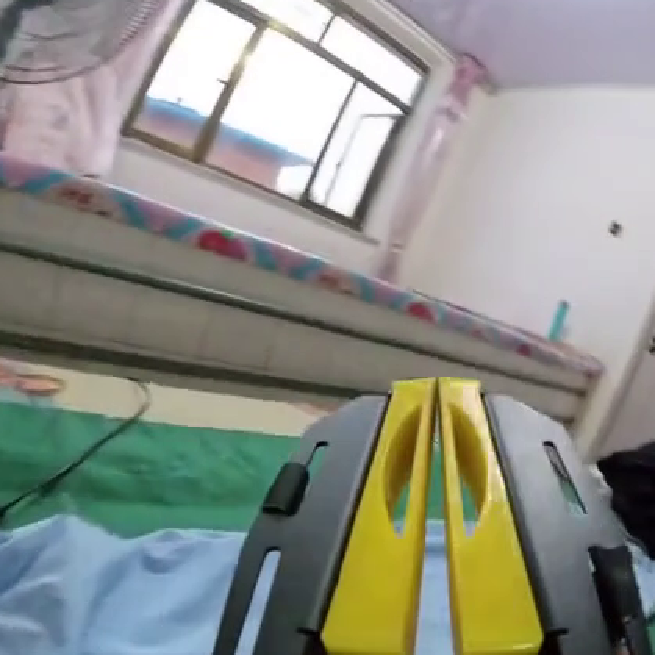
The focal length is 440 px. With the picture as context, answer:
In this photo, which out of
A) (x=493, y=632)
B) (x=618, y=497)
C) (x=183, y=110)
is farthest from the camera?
(x=183, y=110)

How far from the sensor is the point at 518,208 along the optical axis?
3.490 meters

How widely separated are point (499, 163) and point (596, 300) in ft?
5.528

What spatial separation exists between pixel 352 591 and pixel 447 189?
14.597 ft

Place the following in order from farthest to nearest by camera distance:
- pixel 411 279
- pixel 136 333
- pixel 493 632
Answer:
pixel 411 279
pixel 136 333
pixel 493 632

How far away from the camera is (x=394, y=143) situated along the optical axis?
4011mm

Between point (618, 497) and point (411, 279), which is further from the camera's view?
point (411, 279)

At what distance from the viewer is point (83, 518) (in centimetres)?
47.1

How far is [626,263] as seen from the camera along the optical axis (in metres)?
2.673

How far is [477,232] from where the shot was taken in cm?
377.3

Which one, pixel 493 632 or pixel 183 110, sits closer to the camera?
pixel 493 632

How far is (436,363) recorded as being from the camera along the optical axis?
1915 mm

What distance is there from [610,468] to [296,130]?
350.1 cm

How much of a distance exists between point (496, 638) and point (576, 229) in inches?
142.78

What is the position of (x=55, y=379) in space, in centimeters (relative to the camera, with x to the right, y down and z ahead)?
(-53.7, 8.0, 79.4)

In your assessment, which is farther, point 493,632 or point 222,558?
point 222,558

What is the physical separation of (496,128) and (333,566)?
15.020 feet

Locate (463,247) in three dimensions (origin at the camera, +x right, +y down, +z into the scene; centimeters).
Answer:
(120.4, -74.9, 386.0)

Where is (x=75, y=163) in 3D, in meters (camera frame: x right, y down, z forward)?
(-1.252, -0.806, 1.966)

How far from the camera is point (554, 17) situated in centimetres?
266.7

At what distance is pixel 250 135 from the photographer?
11.301 ft

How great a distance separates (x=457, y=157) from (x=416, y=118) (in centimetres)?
55.4

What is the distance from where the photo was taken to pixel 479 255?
12.132 feet
